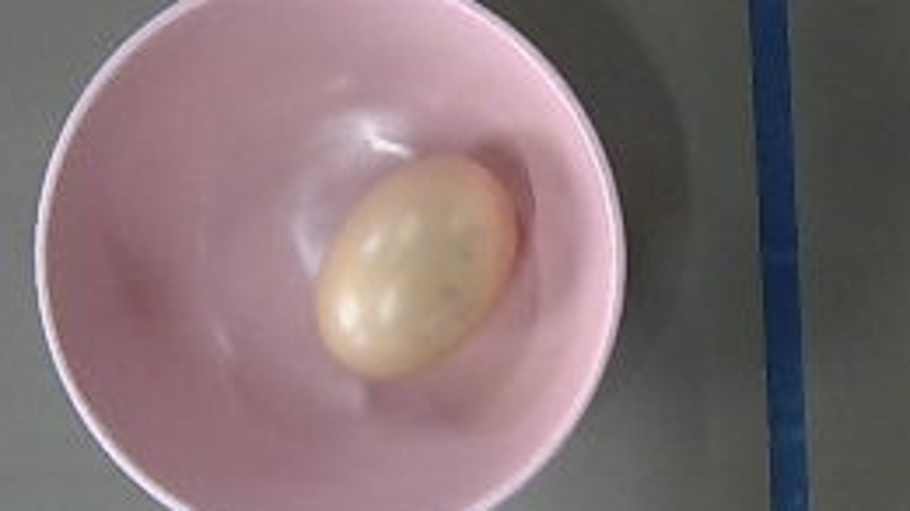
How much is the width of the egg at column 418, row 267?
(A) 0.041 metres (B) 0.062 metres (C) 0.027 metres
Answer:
A
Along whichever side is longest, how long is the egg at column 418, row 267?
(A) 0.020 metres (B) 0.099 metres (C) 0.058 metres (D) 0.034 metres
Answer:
C
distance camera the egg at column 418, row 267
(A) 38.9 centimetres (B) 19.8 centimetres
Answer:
A
